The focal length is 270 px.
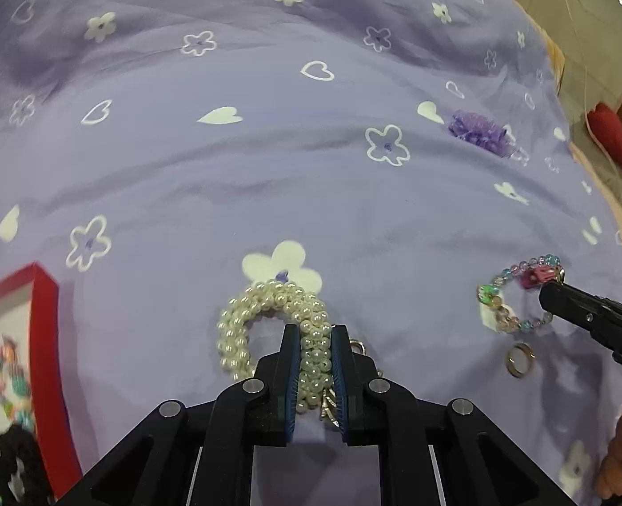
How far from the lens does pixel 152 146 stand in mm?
181

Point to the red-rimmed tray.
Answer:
(45,327)

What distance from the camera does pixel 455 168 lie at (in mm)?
219

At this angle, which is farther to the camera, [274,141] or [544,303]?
[274,141]

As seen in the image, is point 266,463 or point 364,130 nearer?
point 266,463

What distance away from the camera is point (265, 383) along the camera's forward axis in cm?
7.8

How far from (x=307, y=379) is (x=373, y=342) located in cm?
4.0

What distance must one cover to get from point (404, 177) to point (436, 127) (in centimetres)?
12.6

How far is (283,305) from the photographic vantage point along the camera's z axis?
5.26 inches

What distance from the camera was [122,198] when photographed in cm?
16.2

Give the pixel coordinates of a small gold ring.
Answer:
(519,361)

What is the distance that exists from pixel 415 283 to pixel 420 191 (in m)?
0.080

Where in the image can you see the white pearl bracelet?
(256, 322)

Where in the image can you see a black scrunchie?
(16, 465)

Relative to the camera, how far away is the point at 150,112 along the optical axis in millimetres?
196

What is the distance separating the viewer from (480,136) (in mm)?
239

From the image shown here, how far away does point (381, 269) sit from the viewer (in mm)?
156

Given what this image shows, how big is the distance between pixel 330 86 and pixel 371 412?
295 millimetres

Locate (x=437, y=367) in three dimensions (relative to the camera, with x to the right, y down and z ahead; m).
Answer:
(0.069, 0.061, 0.128)

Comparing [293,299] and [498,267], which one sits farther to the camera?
[498,267]

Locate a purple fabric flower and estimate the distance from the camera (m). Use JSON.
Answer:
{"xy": [478, 132], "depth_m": 0.240}

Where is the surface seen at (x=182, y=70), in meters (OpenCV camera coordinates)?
(-0.138, -0.197, 0.223)
